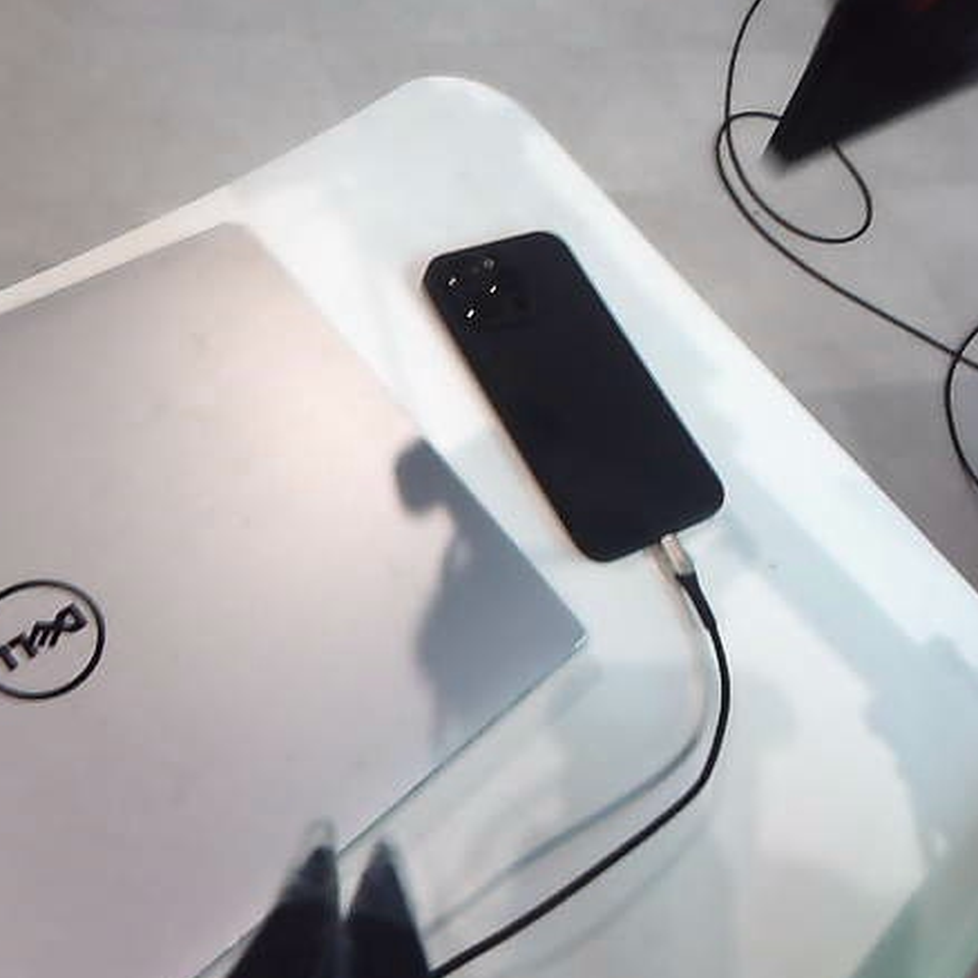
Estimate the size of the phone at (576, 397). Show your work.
Physical size ≈ 16.0 cm
Endpoints: (485, 246), (661, 536)
Apparent size = √((661 − 485)² + (536 − 246)²) = 339 px
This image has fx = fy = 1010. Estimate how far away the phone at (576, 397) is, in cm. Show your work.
Distance = focal length × physical size ÷ apparent size = 1010 × 16.0 ÷ 339 = 47.7 cm
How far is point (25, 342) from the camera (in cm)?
37.0
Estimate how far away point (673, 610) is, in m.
0.426
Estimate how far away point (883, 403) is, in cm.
151.4
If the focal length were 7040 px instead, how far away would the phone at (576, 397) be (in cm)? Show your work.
Distance = focal length × physical size ÷ apparent size = 7040 × 16.0 ÷ 339 = 332.3 cm
